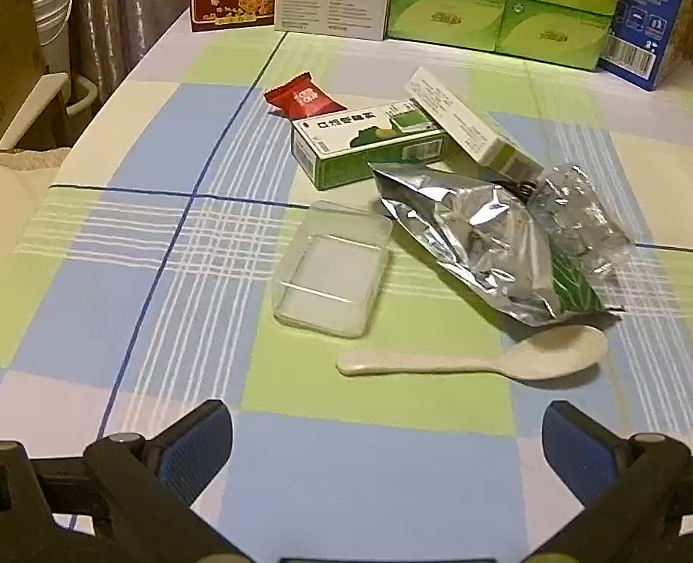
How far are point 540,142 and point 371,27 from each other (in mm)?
248

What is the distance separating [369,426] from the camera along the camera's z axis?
0.278m

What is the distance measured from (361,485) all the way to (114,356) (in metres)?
0.155

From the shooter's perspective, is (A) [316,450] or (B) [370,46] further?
(B) [370,46]

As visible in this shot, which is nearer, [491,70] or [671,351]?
[671,351]

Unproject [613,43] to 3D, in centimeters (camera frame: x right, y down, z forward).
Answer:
(32.0, -28.9, 57.3)

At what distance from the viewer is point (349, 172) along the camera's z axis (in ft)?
1.328

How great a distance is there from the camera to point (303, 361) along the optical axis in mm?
304

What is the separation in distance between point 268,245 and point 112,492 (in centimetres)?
29.4

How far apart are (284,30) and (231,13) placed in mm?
67

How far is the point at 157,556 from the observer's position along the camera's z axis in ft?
0.207

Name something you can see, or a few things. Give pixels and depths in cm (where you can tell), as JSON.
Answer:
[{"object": "spoon", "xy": [475, 362], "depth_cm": 30.4}, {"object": "white carton", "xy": [471, 126], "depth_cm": 39.0}, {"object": "crinkled clear wrapper", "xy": [580, 224]}, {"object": "red sachet", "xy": [304, 100], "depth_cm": 45.2}, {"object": "green carton", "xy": [370, 145], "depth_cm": 40.1}, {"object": "foil bag", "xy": [483, 246], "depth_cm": 33.6}]

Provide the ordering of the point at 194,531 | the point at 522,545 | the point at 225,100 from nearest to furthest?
the point at 194,531
the point at 522,545
the point at 225,100

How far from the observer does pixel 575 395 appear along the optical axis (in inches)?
11.55

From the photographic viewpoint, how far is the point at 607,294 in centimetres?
35.0

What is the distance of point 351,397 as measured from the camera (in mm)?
290

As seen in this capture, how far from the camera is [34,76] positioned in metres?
1.132

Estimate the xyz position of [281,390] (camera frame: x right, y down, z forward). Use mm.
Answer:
(-35, 58, 290)
